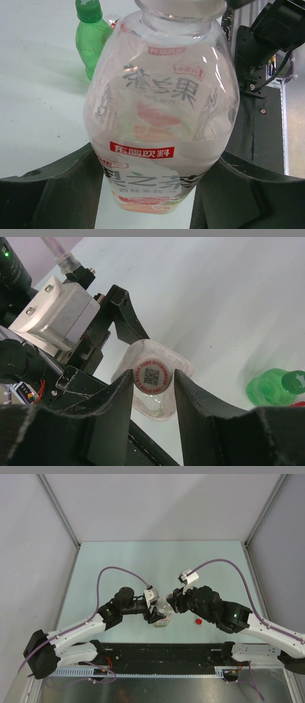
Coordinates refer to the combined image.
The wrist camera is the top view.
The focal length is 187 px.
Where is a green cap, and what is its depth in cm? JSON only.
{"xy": [89, 9], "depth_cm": 22.9}
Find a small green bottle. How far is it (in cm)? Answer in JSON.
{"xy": [90, 43], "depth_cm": 26.3}
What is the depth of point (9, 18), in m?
0.408
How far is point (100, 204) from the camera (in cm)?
28.4
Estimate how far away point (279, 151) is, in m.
0.343
